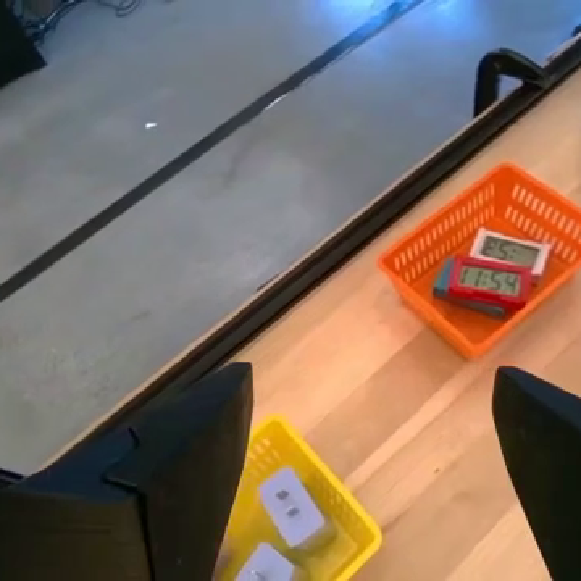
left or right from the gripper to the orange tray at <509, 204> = right
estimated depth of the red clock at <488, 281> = 423 mm
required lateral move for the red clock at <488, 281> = right
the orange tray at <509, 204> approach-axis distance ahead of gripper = 376 mm
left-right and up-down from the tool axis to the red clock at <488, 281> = 123 mm right, then 78 mm down
